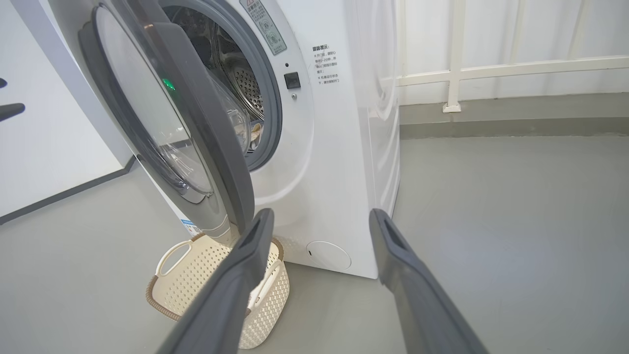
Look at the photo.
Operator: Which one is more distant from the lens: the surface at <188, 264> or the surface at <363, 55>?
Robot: The surface at <188, 264>
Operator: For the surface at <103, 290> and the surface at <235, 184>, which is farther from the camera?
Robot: The surface at <103, 290>
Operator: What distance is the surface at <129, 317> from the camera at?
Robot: Roughly 23.3 inches
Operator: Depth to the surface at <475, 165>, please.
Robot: Roughly 30.3 inches
